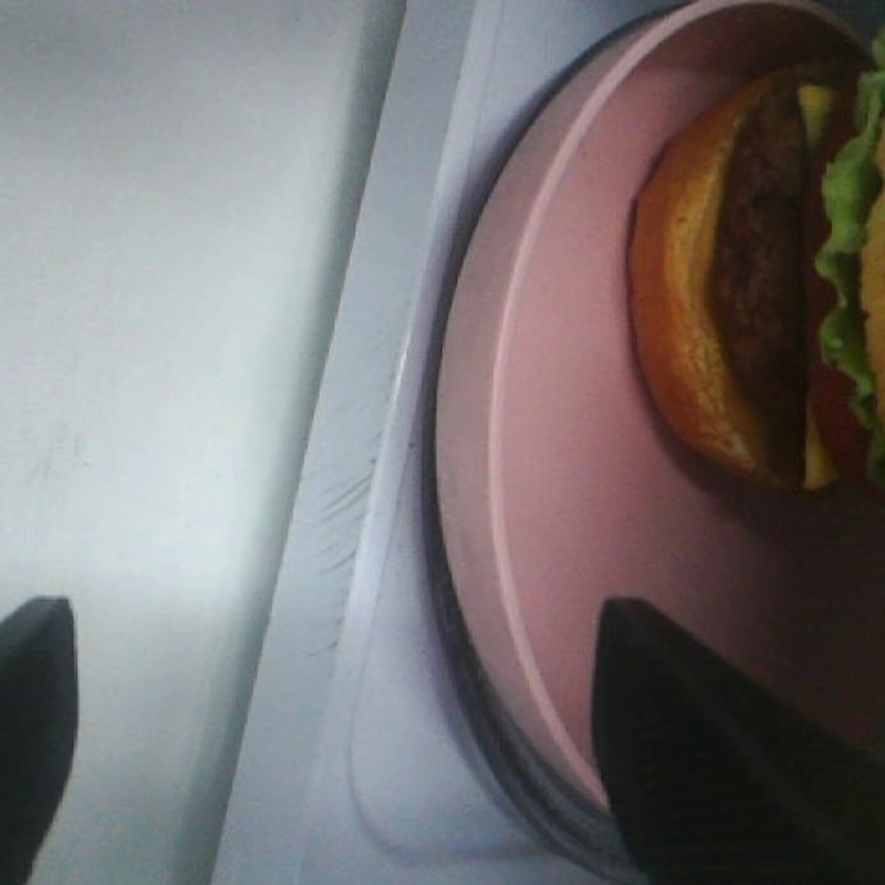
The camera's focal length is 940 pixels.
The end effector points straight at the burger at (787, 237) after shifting 96 millimetres to the right and 36 millimetres up.
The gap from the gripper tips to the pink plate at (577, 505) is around 123 millimetres.
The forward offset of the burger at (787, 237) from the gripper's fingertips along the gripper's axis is 97 millimetres.
